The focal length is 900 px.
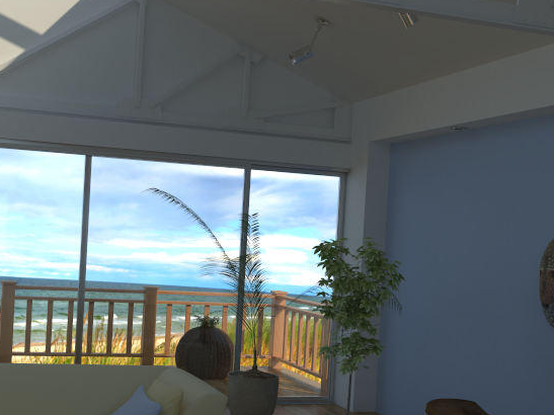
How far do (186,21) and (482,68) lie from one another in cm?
254

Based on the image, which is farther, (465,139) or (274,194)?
(274,194)

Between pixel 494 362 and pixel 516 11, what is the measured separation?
287 cm

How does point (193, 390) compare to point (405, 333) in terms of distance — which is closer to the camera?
point (193, 390)

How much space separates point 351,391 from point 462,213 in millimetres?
1893

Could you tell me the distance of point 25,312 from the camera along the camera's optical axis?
22.1ft

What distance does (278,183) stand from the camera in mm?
7497

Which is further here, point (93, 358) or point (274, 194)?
point (274, 194)

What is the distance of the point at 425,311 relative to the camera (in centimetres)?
665

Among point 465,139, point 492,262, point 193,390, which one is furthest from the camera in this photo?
point 465,139

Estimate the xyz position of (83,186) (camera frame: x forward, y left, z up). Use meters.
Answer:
(6.90, 1.49, 0.16)

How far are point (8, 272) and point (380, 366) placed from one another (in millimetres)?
3026

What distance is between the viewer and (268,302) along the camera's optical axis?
7454 millimetres

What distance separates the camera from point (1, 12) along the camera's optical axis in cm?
675

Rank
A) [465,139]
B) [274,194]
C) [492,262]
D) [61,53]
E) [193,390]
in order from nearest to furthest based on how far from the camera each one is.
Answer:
[193,390], [492,262], [465,139], [61,53], [274,194]

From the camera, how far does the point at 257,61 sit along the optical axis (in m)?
7.37

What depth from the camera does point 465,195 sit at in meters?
6.26

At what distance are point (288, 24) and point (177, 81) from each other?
1123mm

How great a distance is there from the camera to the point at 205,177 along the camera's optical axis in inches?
285

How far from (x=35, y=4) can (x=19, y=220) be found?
1.63 meters

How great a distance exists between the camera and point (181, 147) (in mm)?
7097

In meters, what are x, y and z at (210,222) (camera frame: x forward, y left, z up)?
(7.24, 0.54, -0.12)

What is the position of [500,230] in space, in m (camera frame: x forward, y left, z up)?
(5.83, -1.45, -0.15)
